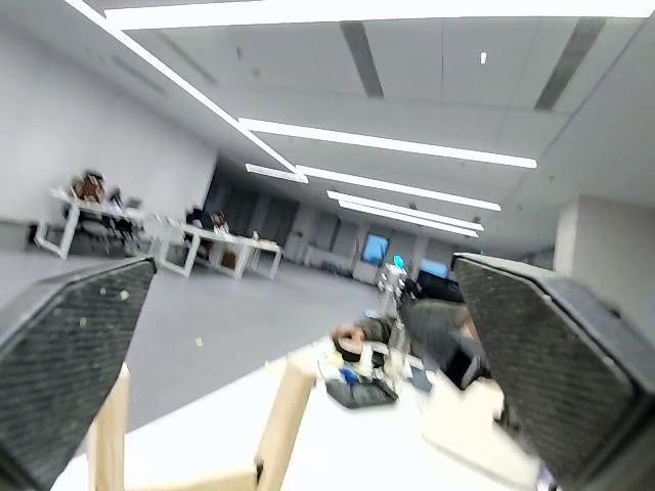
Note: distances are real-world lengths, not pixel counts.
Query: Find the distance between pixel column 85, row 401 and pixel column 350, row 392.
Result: 812 millimeters
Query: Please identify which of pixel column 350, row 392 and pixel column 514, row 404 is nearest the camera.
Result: pixel column 514, row 404
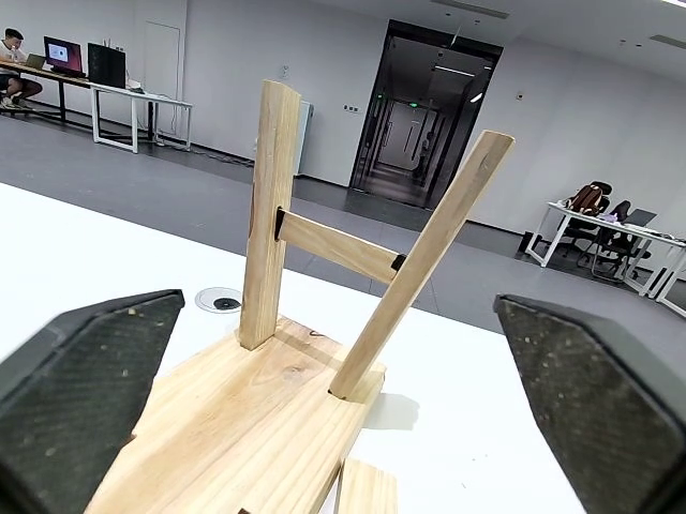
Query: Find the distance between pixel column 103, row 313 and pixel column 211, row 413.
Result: 182 millimeters
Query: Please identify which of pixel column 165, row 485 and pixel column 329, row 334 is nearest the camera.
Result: pixel column 165, row 485
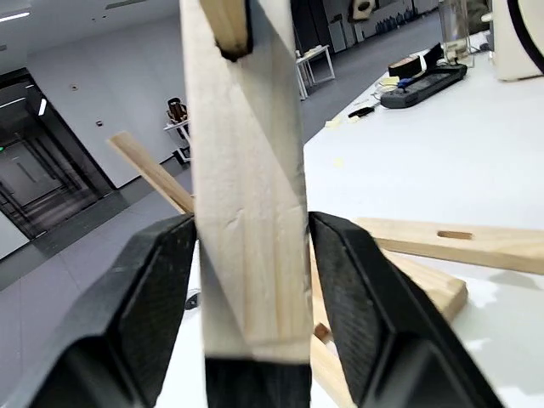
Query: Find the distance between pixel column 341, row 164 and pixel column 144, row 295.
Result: 500 millimeters
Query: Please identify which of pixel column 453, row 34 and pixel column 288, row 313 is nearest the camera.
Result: pixel column 288, row 313
